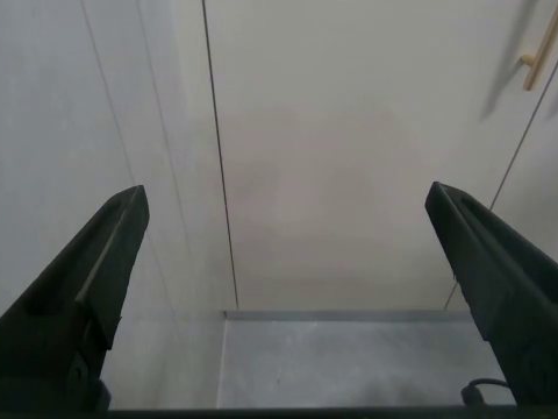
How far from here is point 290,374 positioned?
2.469 feet

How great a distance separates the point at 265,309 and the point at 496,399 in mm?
485

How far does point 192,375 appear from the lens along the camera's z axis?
1.687 feet

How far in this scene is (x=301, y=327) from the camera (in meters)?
0.826

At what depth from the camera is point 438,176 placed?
579mm

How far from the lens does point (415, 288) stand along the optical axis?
2.478ft

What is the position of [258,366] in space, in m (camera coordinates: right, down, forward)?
(-0.041, 0.316, 0.761)

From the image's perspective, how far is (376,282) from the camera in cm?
75.0

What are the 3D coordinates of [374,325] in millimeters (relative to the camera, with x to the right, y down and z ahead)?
(209, 253, 836)

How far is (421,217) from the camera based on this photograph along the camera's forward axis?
63.1cm

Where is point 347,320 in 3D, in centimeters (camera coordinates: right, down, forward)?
(14.9, 24.5, 84.0)

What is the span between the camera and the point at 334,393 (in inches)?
28.77

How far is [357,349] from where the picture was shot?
2.616ft

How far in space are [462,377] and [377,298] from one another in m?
0.231
